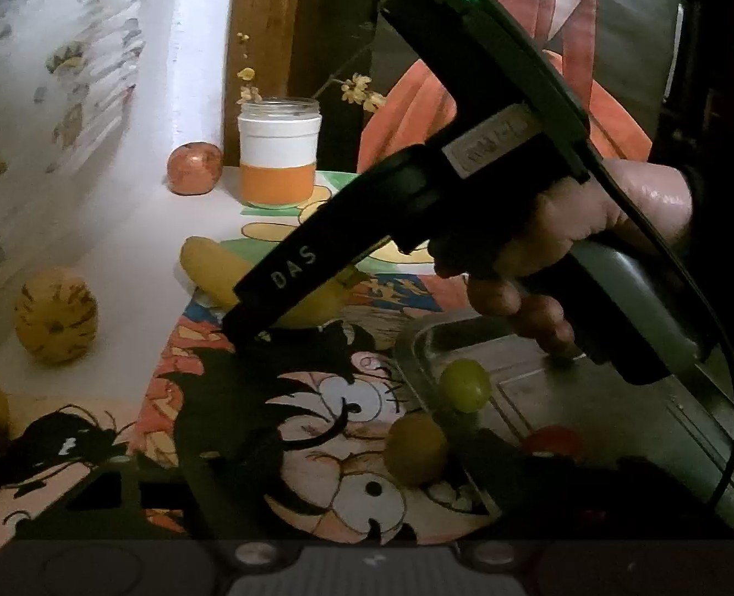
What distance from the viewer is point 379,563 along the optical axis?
52 mm

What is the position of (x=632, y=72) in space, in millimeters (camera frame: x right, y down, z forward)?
(512, -462, 588)

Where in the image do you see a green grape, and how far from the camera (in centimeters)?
(464, 385), 18.7 centimeters

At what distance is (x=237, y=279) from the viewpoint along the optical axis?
230 mm

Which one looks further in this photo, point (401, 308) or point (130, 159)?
point (130, 159)

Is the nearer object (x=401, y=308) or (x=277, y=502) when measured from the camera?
(x=277, y=502)

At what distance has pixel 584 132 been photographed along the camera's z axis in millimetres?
97

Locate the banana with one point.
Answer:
[312,307]

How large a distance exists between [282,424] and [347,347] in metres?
0.067

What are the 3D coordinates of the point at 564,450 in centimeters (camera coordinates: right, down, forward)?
(8.2, 6.2, 14.6)

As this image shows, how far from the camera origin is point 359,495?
0.148m

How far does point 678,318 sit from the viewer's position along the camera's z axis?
0.451 ft

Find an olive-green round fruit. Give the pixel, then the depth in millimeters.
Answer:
[415,456], 150 millimeters

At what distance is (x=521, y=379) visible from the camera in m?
0.214

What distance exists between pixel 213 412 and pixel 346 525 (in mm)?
80

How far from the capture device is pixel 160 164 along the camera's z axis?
0.421m

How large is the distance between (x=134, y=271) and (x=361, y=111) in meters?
0.509

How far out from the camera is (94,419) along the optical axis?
15.6cm

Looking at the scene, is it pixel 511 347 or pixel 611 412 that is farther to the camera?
pixel 511 347

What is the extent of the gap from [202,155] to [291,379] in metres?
0.311
